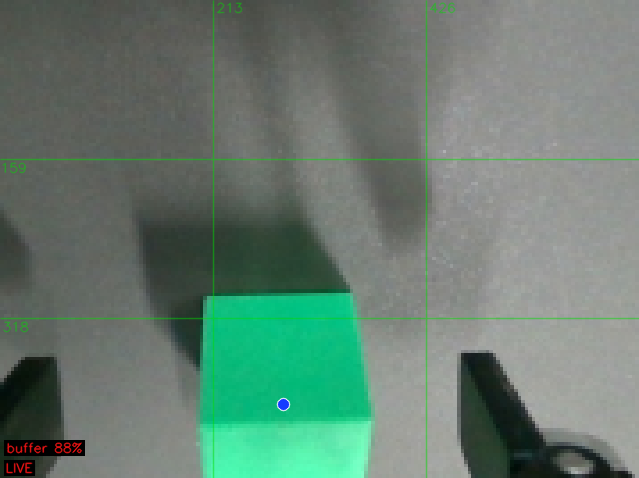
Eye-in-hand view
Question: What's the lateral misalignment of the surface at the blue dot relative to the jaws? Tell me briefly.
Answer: Roughly 6 mm to the right.

